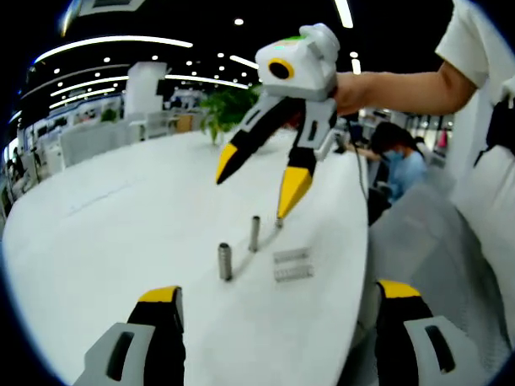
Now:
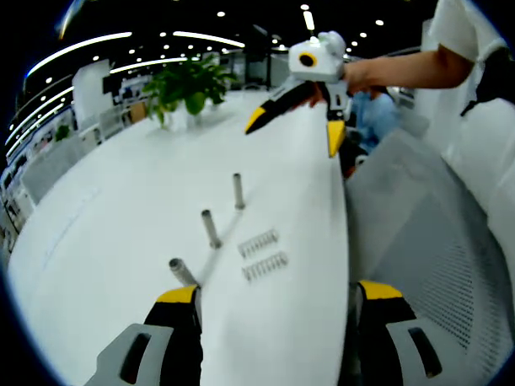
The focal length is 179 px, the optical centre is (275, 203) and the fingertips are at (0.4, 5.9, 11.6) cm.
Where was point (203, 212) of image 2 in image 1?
[253, 218]
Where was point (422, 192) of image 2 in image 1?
[436, 240]
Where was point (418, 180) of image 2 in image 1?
[433, 228]
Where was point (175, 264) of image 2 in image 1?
[226, 246]
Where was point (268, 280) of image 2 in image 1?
[294, 286]
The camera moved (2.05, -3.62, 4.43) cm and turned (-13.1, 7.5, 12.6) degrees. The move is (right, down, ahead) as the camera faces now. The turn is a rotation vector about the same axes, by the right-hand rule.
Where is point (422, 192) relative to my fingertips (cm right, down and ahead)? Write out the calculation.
Same point in image 1: (436, 240)
Lens distortion: too large to triangulate
Depth by eye ≈ 18.2 cm
Right of the camera ≈ 19.9 cm
Down from the camera ≈ -1.5 cm
From the fingertips = (right, down, depth) - fingertips = (19.9, -1.5, 18.2) - (0.4, 5.9, 11.6) = (19.5, -7.4, 6.6) cm
If I closed now, would that point be between the fingertips? no
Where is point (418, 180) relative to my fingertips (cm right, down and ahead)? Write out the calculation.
Same point in image 1: (433, 228)
Lens distortion: too large to triangulate
Depth by eye ≈ 19.2 cm
Right of the camera ≈ 20.1 cm
Down from the camera ≈ -3.2 cm
From the fingertips = (right, down, depth) - fingertips = (20.1, -3.2, 19.2) - (0.4, 5.9, 11.6) = (19.7, -9.1, 7.6) cm
If I closed now, would that point be between the fingertips? no
